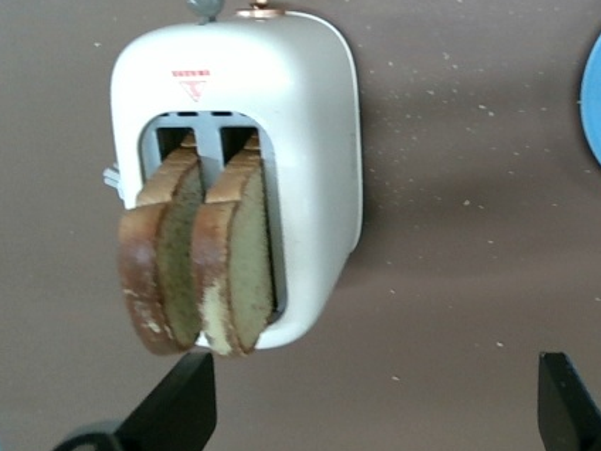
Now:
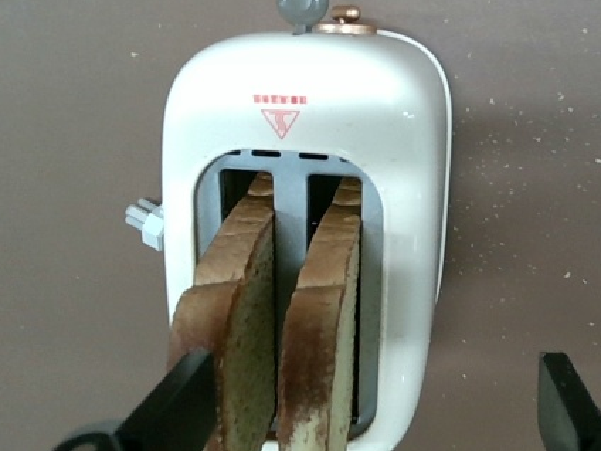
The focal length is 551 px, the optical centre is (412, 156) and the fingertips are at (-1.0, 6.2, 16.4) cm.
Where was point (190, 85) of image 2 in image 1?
[126, 68]
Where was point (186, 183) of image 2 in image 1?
[131, 140]
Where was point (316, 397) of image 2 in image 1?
[216, 270]
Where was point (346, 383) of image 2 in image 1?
[258, 276]
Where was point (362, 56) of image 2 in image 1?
[249, 37]
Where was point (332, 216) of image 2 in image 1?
[239, 156]
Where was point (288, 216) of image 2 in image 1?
[209, 159]
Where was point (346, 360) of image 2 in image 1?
[254, 257]
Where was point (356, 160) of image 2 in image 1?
[251, 114]
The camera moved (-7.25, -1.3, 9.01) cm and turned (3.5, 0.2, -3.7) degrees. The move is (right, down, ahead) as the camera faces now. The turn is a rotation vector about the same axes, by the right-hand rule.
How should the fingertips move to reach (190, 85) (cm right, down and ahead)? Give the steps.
Match in image 1: (126, 68)
Lens distortion: small
Without the rotation = (126, 68) rotated by (-3.5, -0.2, 3.7) degrees = (131, 84)
Disparity in x = 131 - 190 = -59 px
Pixels from centre = 131 - 412 = -281 px
Depth = (focal length * move right - pixels from centre * move ahead) / disparity = (551 * (-7.25) - (-281) * 9.01) / (-59) = (-3994.75 - (-2531.81)) / (-59) = -1462.94 / (-59) = 24.8 cm
Right of the camera = (x - centre x) * depth / focal length = (190 - 412) * 24.8 / 551 = -10.0 cm
Down from the camera = (y - centre y) * depth / focal length = (85 - 156) * 24.8 / 551 = -3.2 cm
Offset = (right, down, depth) - fingertips = (-10.0, -3.2, 24.8) - (-1.0, 6.2, 16.4) = (-9.0, -9.4, 8.4) cm
Between the fingers? no
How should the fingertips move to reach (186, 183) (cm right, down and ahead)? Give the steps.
Match in image 1: (131, 140)
Lens distortion: small
Without the rotation = (131, 140) rotated by (-3.5, -0.2, 3.7) degrees = (129, 155)
Disparity in x = 129 - 186 = -57 px
Pixels from centre = 129 - 412 = -283 px
Depth = (focal length * move right - pixels from centre * move ahead) / disparity = (551 * (-7.25) - (-283) * 9.01) / (-57) = (-3994.75 - (-2549.83)) / (-57) = -1444.92 / (-57) = 25.3 cm
Right of the camera = (x - centre x) * depth / focal length = (186 - 412) * 25.3 / 551 = -10.4 cm
Down from the camera = (y - centre y) * depth / focal length = (183 - 156) * 25.3 / 551 = 1.2 cm
Offset = (right, down, depth) - fingertips = (-10.4, 1.2, 25.3) - (-1.0, 6.2, 16.4) = (-9.4, -5.0, 8.9) cm
Between the fingers? no
